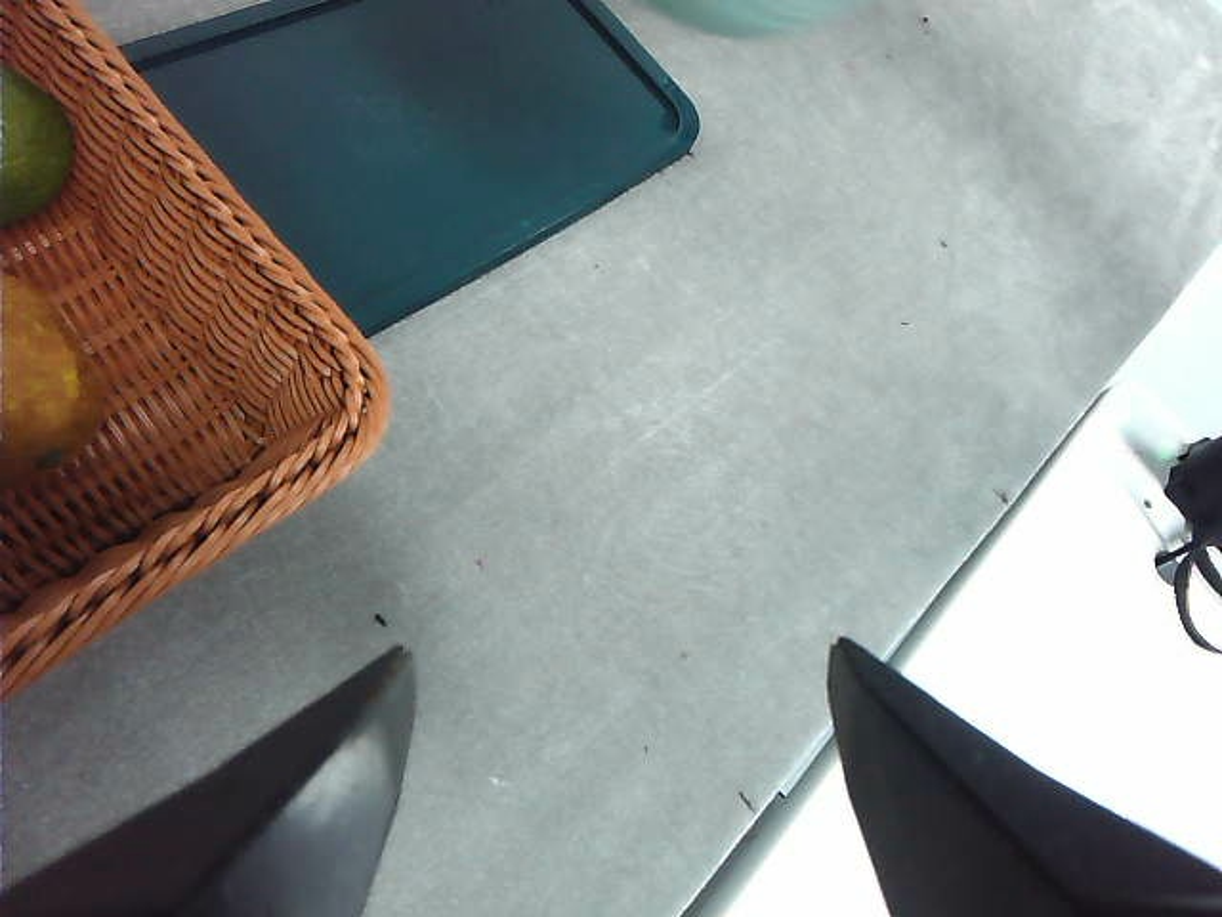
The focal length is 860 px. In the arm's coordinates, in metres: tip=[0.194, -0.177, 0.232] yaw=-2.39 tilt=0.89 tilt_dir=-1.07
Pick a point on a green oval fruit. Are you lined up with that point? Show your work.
Green oval fruit: at (35, 132)
Where the gripper would land if lowered straight down: (449, 826)
Gap right in the image ≈ -0.165 m
Gap up in the image ≈ 0.202 m
Image right, in the arm's axes = (cos(yaw), sin(yaw)) = (cos(-2.39), sin(-2.39)) = (-0.731, -0.683)
Image up, in the arm's axes = (-sin(yaw), cos(yaw)) = (0.683, -0.731)
Move = gap right · image right + gap up · image up = -0.165 · (-0.731, -0.683) + 0.202 · (0.683, -0.731) = (0.259, -0.035) m
New position = tip + move = (0.194, -0.177) + (0.259, -0.035) = (0.453, -0.212) m
Length of the move = √(0.259² + (-0.035)²) = 0.261 m
Lined up (within 0.02 m)? 0.261 ≥ 0.02, so no
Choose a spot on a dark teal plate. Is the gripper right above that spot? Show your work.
Dark teal plate: at (413, 142)
Where the gripper would land if lowered straight down: (449, 826)
Gap right in the image ≈ -0.047 m
Gap up in the image ≈ 0.290 m
Image right, in the arm's axes = (cos(yaw), sin(yaw)) = (cos(-2.39), sin(-2.39)) = (-0.731, -0.683)
Image up, in the arm's axes = (-sin(yaw), cos(yaw)) = (0.683, -0.731)
Move = gap right · image right + gap up · image up = -0.047 · (-0.731, -0.683) + 0.290 · (0.683, -0.731) = (0.232, -0.180) m
New position = tip + move = (0.194, -0.177) + (0.232, -0.180) = (0.426, -0.357) m
Length of the move = √(0.232² + (-0.180)²) = 0.294 m
Lined up (within 0.02 m)? 0.294 ≥ 0.02, so no
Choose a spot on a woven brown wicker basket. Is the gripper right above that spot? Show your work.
Woven brown wicker basket: at (243, 386)
Where the gripper would land if lowered straight down: (449, 826)
Gap right in the image ≈ -0.092 m
Gap up in the image ≈ 0.143 m
Image right, in the arm's axes = (cos(yaw), sin(yaw)) = (cos(-2.39), sin(-2.39)) = (-0.731, -0.683)
Image up, in the arm's axes = (-sin(yaw), cos(yaw)) = (0.683, -0.731)
Move = gap right · image right + gap up · image up = -0.092 · (-0.731, -0.683) + 0.143 · (0.683, -0.731) = (0.165, -0.042) m
New position = tip + move = (0.194, -0.177) + (0.165, -0.042) = (0.359, -0.219) m
Length of the move = √(0.165² + (-0.042)²) = 0.170 m
Lined up (within 0.02 m)? 0.170 ≥ 0.02, so no
